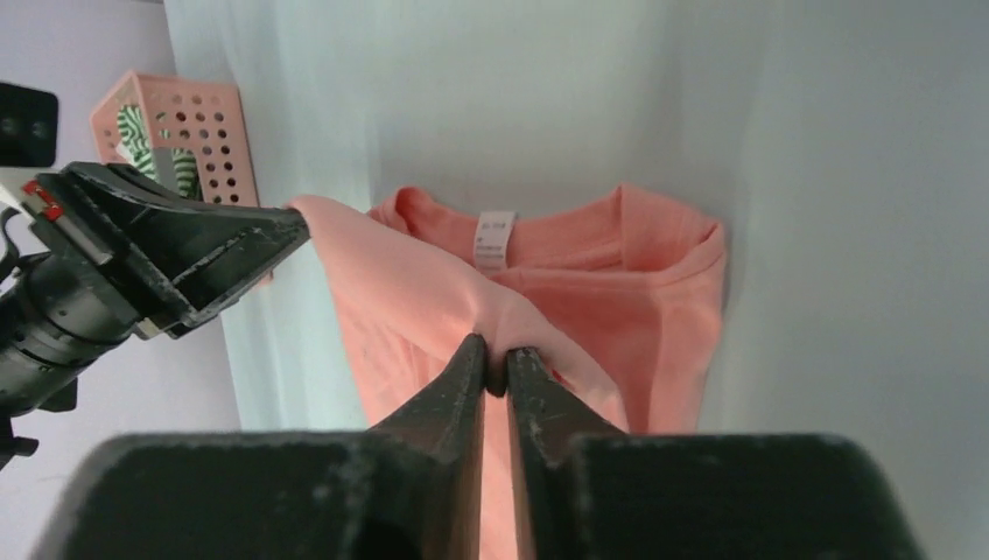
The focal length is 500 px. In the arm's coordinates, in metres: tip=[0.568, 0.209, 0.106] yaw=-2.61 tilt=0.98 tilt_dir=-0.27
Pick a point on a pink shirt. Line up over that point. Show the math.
Pink shirt: pixel (602, 296)
Going straight down, the gripper lands at: (616, 299)
Error right in the image ≈ -0.006 m
Error up in the image ≈ 0.000 m
Image right, in the arm's axes = (cos(yaw), sin(yaw)) = (cos(-2.61), sin(-2.61)) = (-0.862, -0.507)
Image up, in the arm's axes = (-sin(yaw), cos(yaw)) = (0.507, -0.862)
Move = error right × image right + error up × image up = -0.006 × (-0.862, -0.507) + 0.000 × (0.507, -0.862) = (0.005, 0.003) m
Target = tip + move = (0.568, 0.209) + (0.005, 0.003) = (0.573, 0.212) m
Length of the move = √(0.005² + 0.003²) = 0.006 m
Already lined up (within 0.02 m)? 0.006 < 0.02, so yes
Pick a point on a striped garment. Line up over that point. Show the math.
Striped garment: pixel (187, 180)
Going straight down, the gripper lands at: (616, 299)
Error right in the image ≈ -0.406 m
Error up in the image ≈ 0.035 m
Image right, in the arm's axes = (cos(yaw), sin(yaw)) = (cos(-2.61), sin(-2.61)) = (-0.862, -0.507)
Image up, in the arm's axes = (-sin(yaw), cos(yaw)) = (0.507, -0.862)
Move = error right × image right + error up × image up = -0.406 × (-0.862, -0.507) + 0.035 × (0.507, -0.862) = (0.368, 0.176) m
Target = tip + move = (0.568, 0.209) + (0.368, 0.176) = (0.936, 0.385) m
Length of the move = √(0.368² + 0.176²) = 0.408 m
Already lined up (within 0.02 m)? 0.408 ≥ 0.02, so no
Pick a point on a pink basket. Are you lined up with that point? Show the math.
Pink basket: pixel (197, 105)
Going straight down, the gripper lands at: (616, 299)
Error right in the image ≈ -0.415 m
Error up in the image ≈ 0.099 m
Image right, in the arm's axes = (cos(yaw), sin(yaw)) = (cos(-2.61), sin(-2.61)) = (-0.862, -0.507)
Image up, in the arm's axes = (-sin(yaw), cos(yaw)) = (0.507, -0.862)
Move = error right × image right + error up × image up = -0.415 × (-0.862, -0.507) + 0.099 × (0.507, -0.862) = (0.408, 0.125) m
Target = tip + move = (0.568, 0.209) + (0.408, 0.125) = (0.976, 0.334) m
Length of the move = √(0.408² + 0.125²) = 0.427 m
Lined up (within 0.02 m)? 0.427 ≥ 0.02, so no
